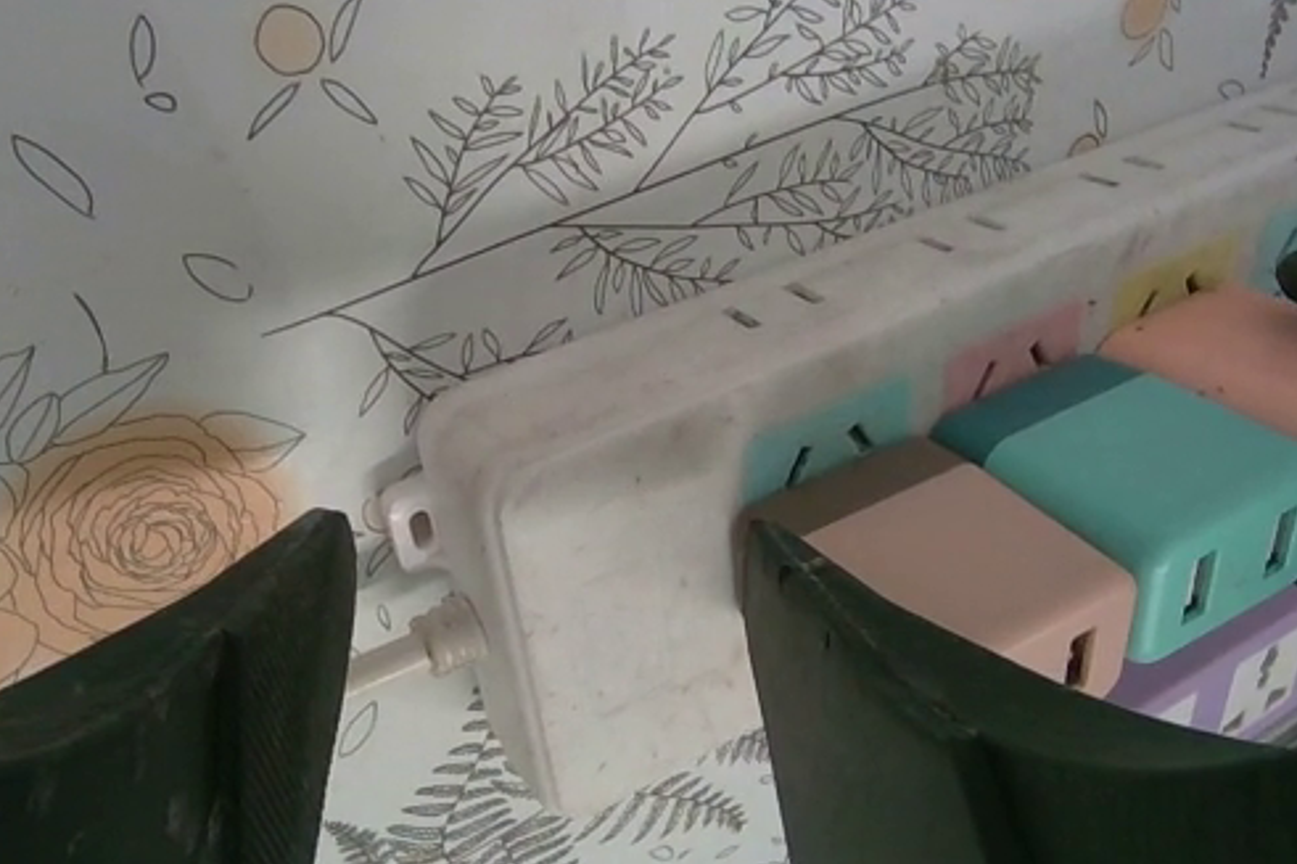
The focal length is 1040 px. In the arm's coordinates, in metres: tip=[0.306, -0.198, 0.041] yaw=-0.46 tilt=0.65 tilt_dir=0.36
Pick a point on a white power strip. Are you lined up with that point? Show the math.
White power strip: at (590, 471)
Where the gripper would land if it went straight down: (539, 531)
Offset right in the image ≈ 0.009 m
Offset up in the image ≈ 0.008 m
Image right, in the arm's axes = (cos(yaw), sin(yaw)) = (cos(-0.46), sin(-0.46)) = (0.896, -0.444)
Image up, in the arm's axes = (-sin(yaw), cos(yaw)) = (0.444, 0.896)
Move = offset right × image right + offset up × image up = 0.009 × (0.896, -0.444) + 0.008 × (0.444, 0.896) = (0.012, 0.003) m
New position = tip + move = (0.306, -0.198) + (0.012, 0.003) = (0.318, -0.195) m
Length of the move = √(0.012² + 0.003²) = 0.012 m
Lined up (within 0.02 m)? 0.012 < 0.02, so yes
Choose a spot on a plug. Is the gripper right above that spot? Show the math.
Plug: at (1208, 503)
Where the gripper would land if it went straight down: (539, 531)
Offset right in the image ≈ 0.088 m
Offset up in the image ≈ 0.002 m
Image right, in the arm's axes = (cos(yaw), sin(yaw)) = (cos(-0.46), sin(-0.46)) = (0.896, -0.444)
Image up, in the arm's axes = (-sin(yaw), cos(yaw)) = (0.444, 0.896)
Move = offset right × image right + offset up × image up = 0.088 × (0.896, -0.444) + 0.002 × (0.444, 0.896) = (0.080, -0.037) m
New position = tip + move = (0.306, -0.198) + (0.080, -0.037) = (0.386, -0.235) m
Length of the move = √(0.080² + (-0.037)²) = 0.088 m
Lined up (within 0.02 m)? 0.088 ≥ 0.02, so no
